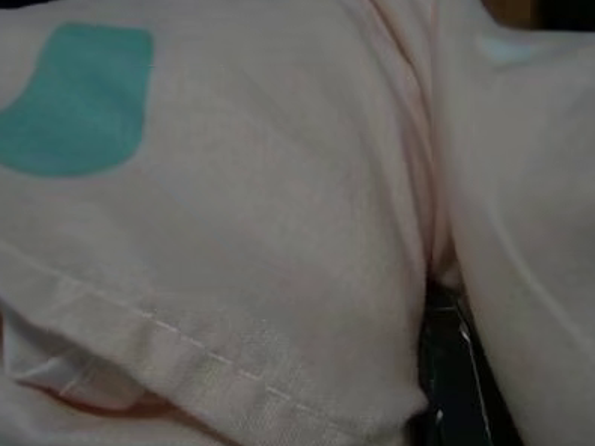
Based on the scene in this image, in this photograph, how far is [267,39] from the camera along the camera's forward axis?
0.324 feet

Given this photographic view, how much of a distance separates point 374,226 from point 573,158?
2.6 cm

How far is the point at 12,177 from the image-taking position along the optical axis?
0.073 meters

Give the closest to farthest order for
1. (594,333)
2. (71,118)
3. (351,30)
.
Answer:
(594,333) < (71,118) < (351,30)

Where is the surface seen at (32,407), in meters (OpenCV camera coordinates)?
(-0.029, 0.020, 0.069)

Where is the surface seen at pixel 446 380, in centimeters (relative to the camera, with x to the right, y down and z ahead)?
(1.7, 1.8, 6.8)

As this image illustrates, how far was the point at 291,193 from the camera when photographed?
77mm

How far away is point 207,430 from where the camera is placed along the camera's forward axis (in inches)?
2.61

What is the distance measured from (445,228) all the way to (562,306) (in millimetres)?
27

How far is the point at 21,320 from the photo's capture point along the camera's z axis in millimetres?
65

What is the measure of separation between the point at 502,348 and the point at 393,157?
33 millimetres

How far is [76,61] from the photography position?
87mm

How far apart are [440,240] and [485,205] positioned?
0.044 feet

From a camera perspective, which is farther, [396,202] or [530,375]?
[396,202]

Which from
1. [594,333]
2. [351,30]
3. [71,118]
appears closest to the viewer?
[594,333]

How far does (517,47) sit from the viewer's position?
0.326 feet

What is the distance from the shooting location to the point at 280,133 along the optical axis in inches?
3.24

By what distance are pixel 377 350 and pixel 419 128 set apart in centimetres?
4.3

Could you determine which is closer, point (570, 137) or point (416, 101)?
point (570, 137)

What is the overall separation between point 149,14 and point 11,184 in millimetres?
41

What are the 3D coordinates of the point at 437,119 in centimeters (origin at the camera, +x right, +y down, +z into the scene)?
(2.2, -1.6, 9.3)

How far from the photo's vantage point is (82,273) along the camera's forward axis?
6.5 cm

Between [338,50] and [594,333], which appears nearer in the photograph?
[594,333]
